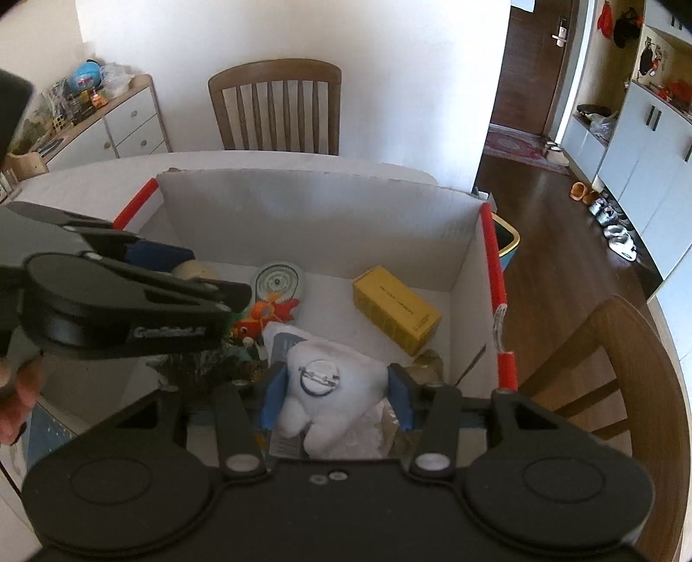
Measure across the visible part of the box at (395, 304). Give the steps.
Actual span ~ 3.9 cm
Edges: (377, 326), (409, 289)
Span in the image = sqrt((409 - 377)**2 + (326 - 289)**2) = 49 px
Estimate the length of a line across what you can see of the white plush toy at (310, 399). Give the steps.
Actual span ~ 4.4 cm
Edges: (297, 434), (332, 341)
Span in the image = sqrt((332 - 297)**2 + (434 - 341)**2) = 99 px
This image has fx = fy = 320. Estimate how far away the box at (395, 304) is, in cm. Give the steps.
Depth = focal length * actual span / span in the image = 320 * 3.9 / 49 = 25.5 cm
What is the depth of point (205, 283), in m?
0.155
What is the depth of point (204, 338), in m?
0.122
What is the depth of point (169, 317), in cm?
10.2
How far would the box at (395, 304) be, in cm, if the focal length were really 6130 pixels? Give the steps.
Depth = focal length * actual span / span in the image = 6130 * 3.9 / 49 = 487.9 cm
